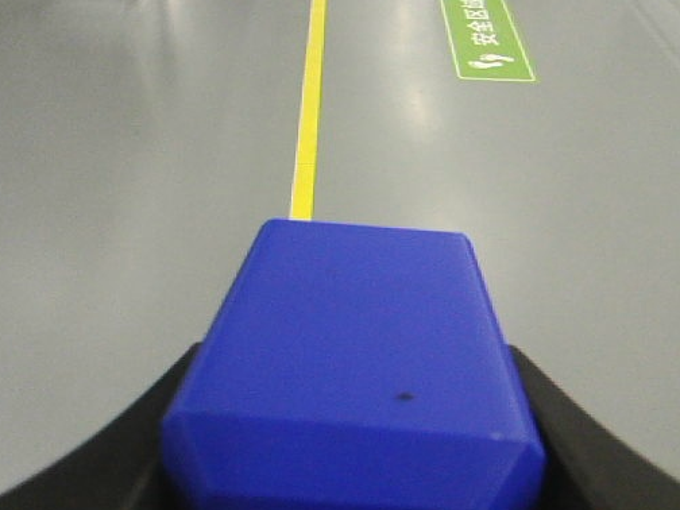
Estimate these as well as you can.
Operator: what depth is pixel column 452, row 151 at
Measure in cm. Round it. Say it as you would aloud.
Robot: one hundred ninety-two centimetres
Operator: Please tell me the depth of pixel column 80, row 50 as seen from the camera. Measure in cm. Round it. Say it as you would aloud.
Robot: two hundred twenty-seven centimetres
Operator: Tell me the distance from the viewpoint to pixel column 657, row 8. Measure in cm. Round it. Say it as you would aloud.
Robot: two hundred seventy-five centimetres
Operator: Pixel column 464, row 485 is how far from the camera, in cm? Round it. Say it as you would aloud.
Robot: eight centimetres
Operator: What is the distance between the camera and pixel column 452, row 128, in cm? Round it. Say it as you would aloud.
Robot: two hundred one centimetres
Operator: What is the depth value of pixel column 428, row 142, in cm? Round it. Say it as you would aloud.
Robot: one hundred ninety-six centimetres
